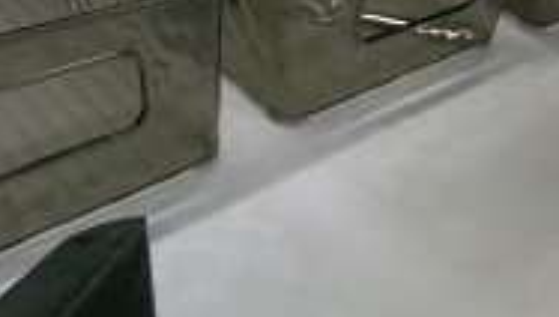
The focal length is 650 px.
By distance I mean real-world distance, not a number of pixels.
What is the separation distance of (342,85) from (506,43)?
0.412 ft

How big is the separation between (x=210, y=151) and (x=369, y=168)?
0.065m

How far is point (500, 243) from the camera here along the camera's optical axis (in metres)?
0.242

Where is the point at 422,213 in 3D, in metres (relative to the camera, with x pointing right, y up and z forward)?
(0.057, -0.022, 0.252)

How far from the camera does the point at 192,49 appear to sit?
0.224 metres

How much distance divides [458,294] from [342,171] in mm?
72

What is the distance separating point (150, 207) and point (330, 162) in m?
0.075

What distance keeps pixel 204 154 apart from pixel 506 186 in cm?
12.6

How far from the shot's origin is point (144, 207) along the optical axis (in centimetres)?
24.4

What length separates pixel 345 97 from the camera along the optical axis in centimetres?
29.7

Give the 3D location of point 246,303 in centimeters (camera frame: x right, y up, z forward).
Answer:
(-1.0, -4.8, 21.4)

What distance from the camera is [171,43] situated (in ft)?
0.711

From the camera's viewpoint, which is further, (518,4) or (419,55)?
(518,4)

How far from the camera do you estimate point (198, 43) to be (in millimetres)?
224

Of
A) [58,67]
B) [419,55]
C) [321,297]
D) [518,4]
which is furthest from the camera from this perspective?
[518,4]

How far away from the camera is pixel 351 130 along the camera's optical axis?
11.35 inches

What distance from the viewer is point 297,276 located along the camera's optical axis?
0.734 feet

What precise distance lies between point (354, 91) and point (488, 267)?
106mm

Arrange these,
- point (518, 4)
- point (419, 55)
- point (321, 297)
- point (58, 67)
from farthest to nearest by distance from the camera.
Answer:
point (518, 4) → point (419, 55) → point (321, 297) → point (58, 67)

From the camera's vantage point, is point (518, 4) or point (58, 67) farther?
point (518, 4)

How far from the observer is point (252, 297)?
21.6 centimetres

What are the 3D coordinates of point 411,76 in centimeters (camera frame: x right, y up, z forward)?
(6.7, 4.1, 32.5)
